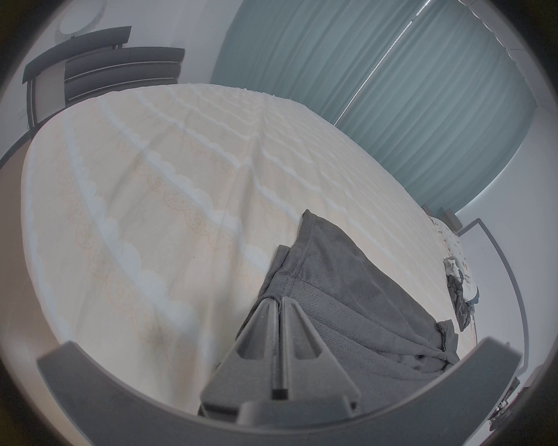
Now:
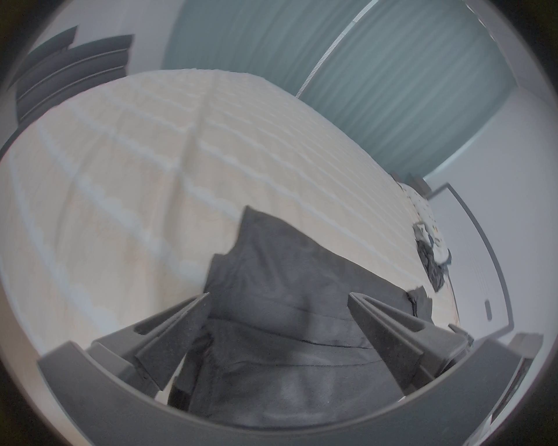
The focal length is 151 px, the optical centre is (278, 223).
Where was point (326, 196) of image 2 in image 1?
[368, 217]
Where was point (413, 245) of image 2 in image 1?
[443, 279]
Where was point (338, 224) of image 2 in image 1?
[380, 244]
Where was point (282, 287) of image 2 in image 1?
[339, 287]
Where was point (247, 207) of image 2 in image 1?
[307, 211]
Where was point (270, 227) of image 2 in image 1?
[328, 231]
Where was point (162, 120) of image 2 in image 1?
[227, 126]
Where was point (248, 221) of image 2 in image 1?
[310, 221]
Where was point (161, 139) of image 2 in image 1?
[229, 140]
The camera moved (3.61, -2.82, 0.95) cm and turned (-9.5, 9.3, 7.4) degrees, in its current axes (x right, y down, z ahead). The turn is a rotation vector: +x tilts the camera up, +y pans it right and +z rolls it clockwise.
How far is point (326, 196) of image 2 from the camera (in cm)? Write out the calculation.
Match in image 1: (368, 217)
Lens distortion: too large to triangulate
Depth by eye: about 28.2 cm
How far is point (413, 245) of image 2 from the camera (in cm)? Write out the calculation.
Match in image 1: (443, 279)
Lens distortion: too large to triangulate
Depth by eye: about 49.1 cm
